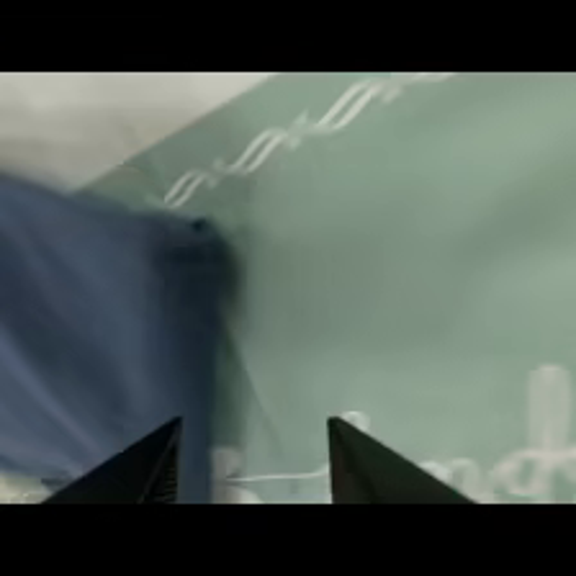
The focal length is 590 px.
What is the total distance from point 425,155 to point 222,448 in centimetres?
14.7

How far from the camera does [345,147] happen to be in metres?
0.175

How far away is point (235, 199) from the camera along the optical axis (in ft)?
0.665

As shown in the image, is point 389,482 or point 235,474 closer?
point 389,482

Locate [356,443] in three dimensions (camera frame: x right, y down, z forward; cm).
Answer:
(3.0, 3.6, 16.9)

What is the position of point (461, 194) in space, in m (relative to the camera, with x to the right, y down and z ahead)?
(0.058, -0.034, 0.161)

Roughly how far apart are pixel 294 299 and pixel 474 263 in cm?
6.1

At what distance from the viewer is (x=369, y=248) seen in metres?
0.181

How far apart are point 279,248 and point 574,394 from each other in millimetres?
98

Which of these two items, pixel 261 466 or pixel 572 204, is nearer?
pixel 572 204

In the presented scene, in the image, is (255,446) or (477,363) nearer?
(477,363)

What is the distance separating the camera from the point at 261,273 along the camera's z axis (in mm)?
207

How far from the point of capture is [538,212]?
151mm

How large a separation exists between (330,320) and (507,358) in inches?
2.21

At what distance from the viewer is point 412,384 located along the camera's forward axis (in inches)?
7.42

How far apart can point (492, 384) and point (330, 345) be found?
0.053 metres

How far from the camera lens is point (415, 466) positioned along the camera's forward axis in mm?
152

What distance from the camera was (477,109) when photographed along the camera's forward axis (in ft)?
0.502

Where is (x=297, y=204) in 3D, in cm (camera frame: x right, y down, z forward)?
(1.5, -3.7, 19.0)

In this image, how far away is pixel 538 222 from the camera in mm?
152

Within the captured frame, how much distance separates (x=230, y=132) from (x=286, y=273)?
0.051m
